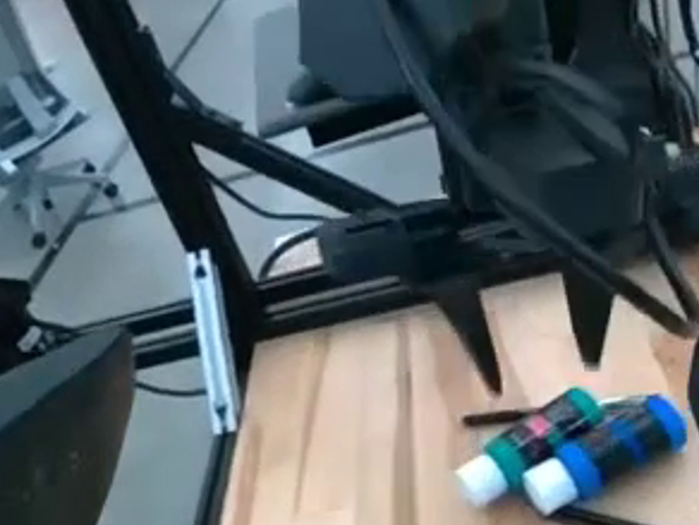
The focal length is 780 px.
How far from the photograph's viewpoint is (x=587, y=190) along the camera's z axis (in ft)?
0.927

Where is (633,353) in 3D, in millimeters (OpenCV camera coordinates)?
(204, 65, 563)

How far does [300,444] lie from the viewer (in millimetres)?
594

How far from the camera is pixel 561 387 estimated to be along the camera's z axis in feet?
1.835

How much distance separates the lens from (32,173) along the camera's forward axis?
3379mm

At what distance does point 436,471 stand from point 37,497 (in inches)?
18.72

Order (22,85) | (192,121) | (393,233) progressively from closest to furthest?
(393,233), (192,121), (22,85)

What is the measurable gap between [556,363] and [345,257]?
308 millimetres

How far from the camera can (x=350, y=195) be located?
634 mm

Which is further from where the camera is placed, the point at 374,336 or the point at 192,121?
the point at 374,336

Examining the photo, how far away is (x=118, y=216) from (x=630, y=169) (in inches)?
123.68

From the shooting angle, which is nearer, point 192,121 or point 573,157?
point 573,157

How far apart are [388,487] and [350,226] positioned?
0.265 meters

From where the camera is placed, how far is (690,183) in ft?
2.082

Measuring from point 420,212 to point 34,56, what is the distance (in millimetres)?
3422

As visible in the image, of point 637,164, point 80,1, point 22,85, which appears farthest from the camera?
point 22,85

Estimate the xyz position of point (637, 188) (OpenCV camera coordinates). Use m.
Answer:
(0.106, -0.027, 0.285)

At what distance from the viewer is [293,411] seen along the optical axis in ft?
2.059

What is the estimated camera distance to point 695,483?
18.27 inches

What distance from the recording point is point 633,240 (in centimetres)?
33.6

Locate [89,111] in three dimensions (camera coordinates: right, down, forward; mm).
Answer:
(-1208, -704, 3577)

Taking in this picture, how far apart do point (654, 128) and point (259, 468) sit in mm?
390

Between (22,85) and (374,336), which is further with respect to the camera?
(22,85)
